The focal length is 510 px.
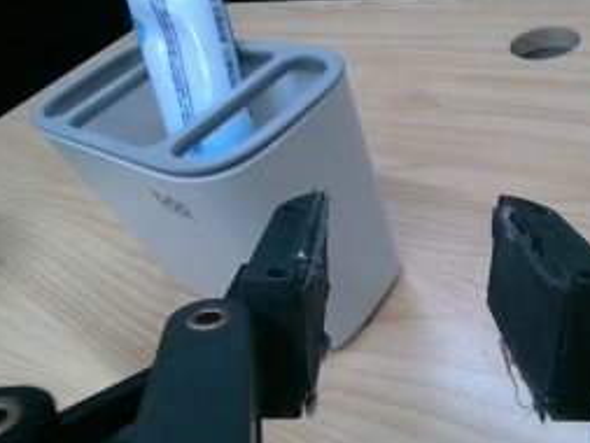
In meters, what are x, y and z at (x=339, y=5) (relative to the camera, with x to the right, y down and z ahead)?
(0.048, -0.228, 0.532)

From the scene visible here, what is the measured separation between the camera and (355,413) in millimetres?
205

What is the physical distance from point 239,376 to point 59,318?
11.63 inches

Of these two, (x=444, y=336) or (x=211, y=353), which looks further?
(x=444, y=336)

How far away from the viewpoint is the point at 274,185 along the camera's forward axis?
0.17m

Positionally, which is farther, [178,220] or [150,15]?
[150,15]

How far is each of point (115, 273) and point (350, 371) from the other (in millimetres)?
179

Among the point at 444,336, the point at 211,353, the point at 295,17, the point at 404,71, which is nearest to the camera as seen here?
the point at 211,353

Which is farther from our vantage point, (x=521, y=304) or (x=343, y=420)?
(x=343, y=420)

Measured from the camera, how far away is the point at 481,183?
272 mm

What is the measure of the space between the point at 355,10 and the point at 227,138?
0.38 m

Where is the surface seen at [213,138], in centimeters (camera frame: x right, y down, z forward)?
(-2.8, -2.9, 18.5)

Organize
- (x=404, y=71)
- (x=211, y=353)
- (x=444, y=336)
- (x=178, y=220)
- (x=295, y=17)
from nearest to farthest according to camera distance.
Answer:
(x=211, y=353), (x=178, y=220), (x=444, y=336), (x=404, y=71), (x=295, y=17)

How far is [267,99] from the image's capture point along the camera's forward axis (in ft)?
0.66

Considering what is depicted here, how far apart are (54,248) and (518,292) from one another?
1.182 ft

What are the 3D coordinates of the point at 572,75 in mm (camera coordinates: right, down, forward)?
(183, -97, 311)

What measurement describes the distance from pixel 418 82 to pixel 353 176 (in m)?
0.21

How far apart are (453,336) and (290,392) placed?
15.1 cm

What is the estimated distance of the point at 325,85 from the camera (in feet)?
0.56

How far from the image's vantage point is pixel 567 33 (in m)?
0.36

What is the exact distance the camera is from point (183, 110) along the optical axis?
0.22 m

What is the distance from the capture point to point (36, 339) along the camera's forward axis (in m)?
0.32

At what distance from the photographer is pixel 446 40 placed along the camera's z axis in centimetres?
40.1
